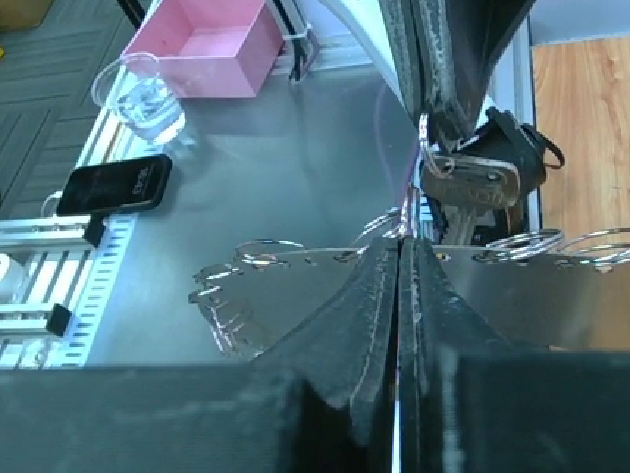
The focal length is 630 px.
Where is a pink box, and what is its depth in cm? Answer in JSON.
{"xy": [212, 38], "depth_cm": 91.1}
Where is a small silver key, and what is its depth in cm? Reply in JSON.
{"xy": [476, 190], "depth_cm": 15.2}
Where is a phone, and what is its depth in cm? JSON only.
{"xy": [122, 185], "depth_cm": 76.7}
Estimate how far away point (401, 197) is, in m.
0.68
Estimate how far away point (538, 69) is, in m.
0.74
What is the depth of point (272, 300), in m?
0.17
